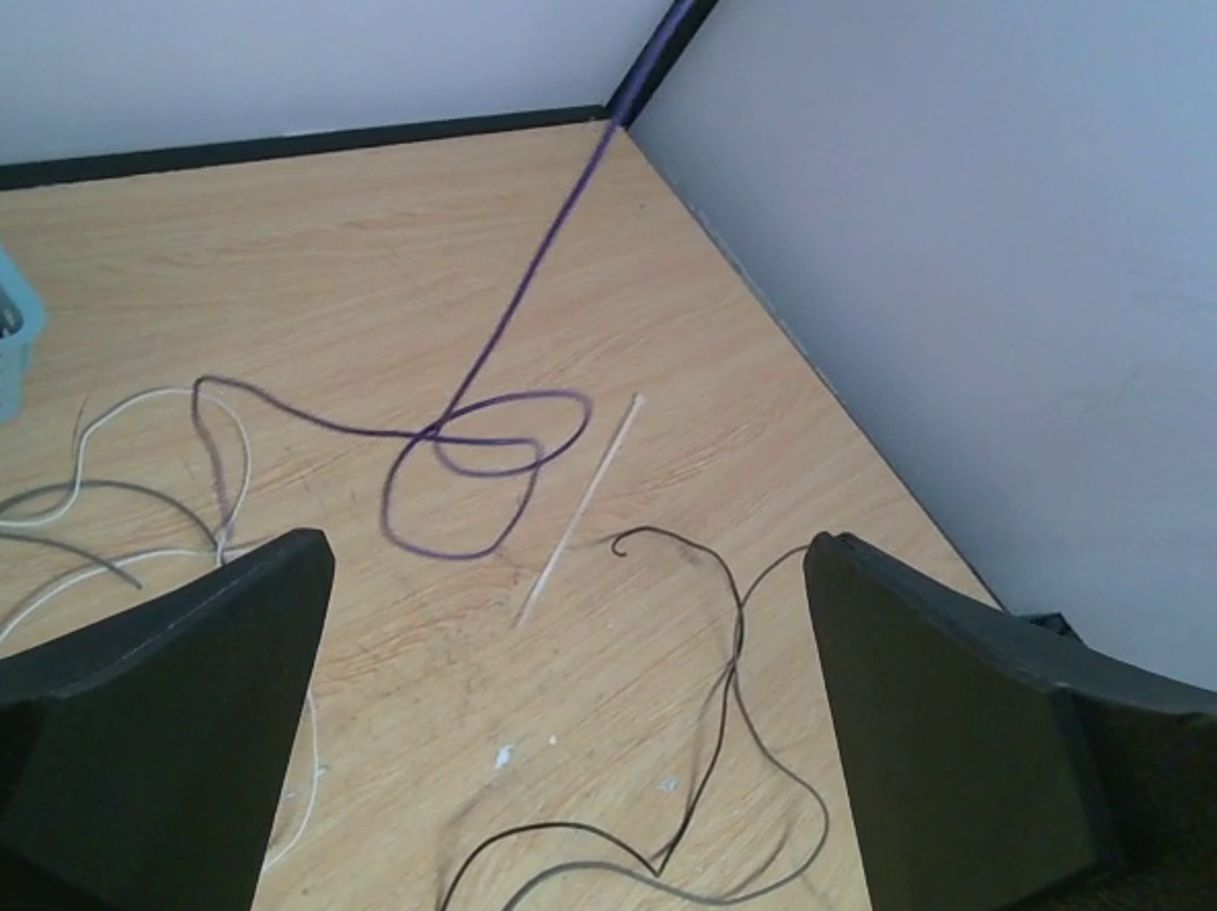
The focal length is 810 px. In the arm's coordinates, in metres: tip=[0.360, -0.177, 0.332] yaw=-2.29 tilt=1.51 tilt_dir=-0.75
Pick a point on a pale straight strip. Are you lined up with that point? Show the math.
Pale straight strip: at (579, 511)
Going straight down, the gripper lands at: (246, 852)
Error right in the image ≈ 0.180 m
Error up in the image ≈ 0.242 m
Image right, in the arm's axes = (cos(yaw), sin(yaw)) = (cos(-2.29), sin(-2.29)) = (-0.659, -0.752)
Image up, in the arm's axes = (-sin(yaw), cos(yaw)) = (0.752, -0.659)
Move = error right × image right + error up × image up = 0.180 × (-0.659, -0.752) + 0.242 × (0.752, -0.659) = (0.063, -0.295) m
Goal = tip + move = (0.360, -0.177) + (0.063, -0.295) = (0.423, -0.472) m
Length of the move = √(0.063² + (-0.295)²) = 0.302 m
Lined up (within 0.02 m)? 0.302 ≥ 0.02, so no
